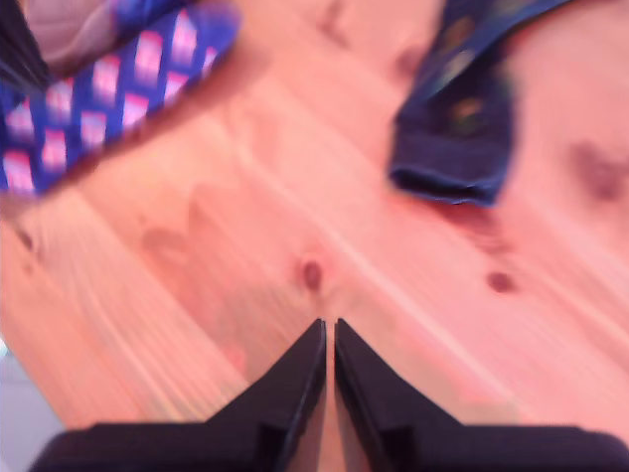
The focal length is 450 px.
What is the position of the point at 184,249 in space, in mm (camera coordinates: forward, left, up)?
(268, 77, -8)

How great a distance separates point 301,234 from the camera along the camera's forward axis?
0.26 metres

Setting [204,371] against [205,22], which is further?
[205,22]

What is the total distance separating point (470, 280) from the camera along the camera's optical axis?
24.5 cm

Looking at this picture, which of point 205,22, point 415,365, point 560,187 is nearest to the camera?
point 415,365

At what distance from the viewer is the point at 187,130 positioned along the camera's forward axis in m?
0.29

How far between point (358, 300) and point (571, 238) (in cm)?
12.3

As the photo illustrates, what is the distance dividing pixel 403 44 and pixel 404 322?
7.29 inches

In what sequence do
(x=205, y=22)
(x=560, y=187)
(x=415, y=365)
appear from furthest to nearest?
(x=205, y=22), (x=560, y=187), (x=415, y=365)

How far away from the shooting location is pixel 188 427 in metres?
0.06

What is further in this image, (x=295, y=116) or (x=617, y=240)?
(x=295, y=116)

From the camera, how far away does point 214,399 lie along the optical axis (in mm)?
238

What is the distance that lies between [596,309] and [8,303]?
329mm

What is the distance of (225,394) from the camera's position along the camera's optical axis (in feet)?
0.78

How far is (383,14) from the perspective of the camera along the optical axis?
0.31 metres

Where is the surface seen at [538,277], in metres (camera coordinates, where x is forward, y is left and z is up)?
(0.242, -0.121, -0.023)

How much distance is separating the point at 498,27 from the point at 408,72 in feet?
0.19

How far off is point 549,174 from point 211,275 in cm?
20.5

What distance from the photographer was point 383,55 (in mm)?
300

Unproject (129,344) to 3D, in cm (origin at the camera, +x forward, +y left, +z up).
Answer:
(25.2, 10.2, -6.0)

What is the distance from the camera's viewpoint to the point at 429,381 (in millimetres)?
231

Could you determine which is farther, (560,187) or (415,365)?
(560,187)

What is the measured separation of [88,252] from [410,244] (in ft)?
0.63
